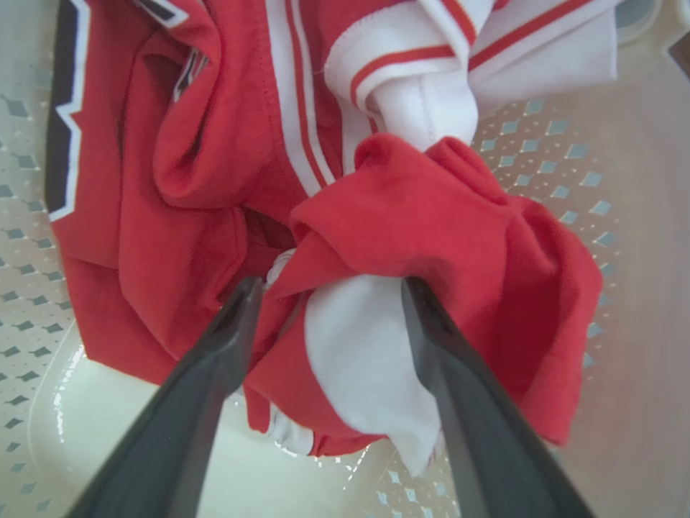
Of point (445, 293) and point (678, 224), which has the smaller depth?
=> Depth-wise, of point (445, 293) and point (678, 224), the nearer is point (445, 293).
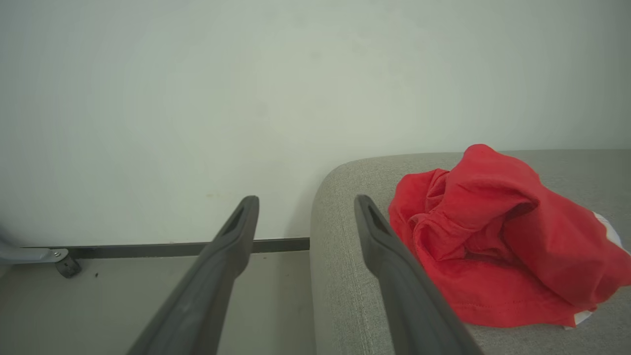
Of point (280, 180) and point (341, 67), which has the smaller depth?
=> Depth-wise, of point (280, 180) and point (341, 67), the nearer is point (341, 67).
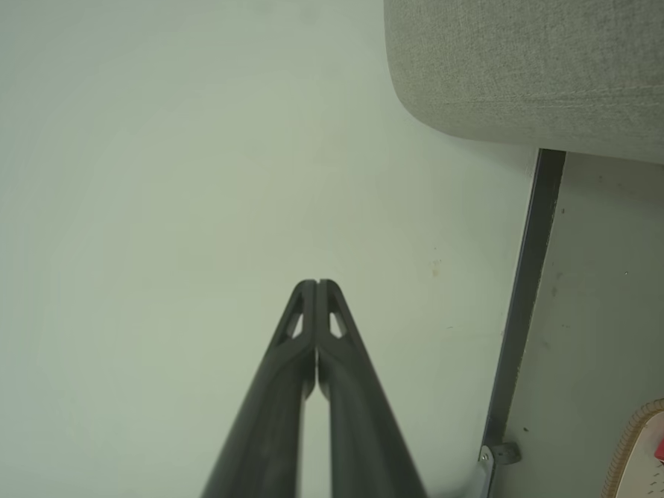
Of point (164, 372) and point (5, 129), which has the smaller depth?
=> Depth-wise, of point (164, 372) and point (5, 129), the nearer is point (5, 129).
